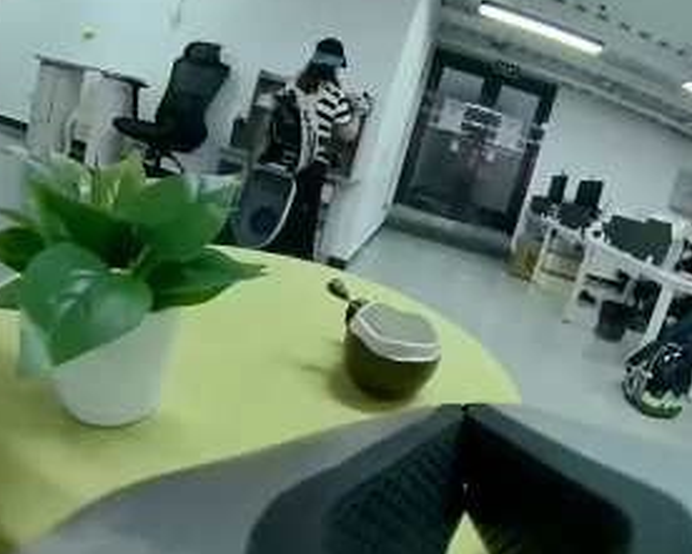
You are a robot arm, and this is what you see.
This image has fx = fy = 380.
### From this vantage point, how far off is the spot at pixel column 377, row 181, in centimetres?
~309.5 centimetres

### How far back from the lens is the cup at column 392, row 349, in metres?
~0.342 metres

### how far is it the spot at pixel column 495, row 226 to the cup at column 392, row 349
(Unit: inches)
~161.9 inches

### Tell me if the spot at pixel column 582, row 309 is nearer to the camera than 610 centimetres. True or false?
true

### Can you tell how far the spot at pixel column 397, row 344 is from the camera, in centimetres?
~34.3 centimetres

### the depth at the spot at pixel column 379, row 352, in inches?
~13.6 inches

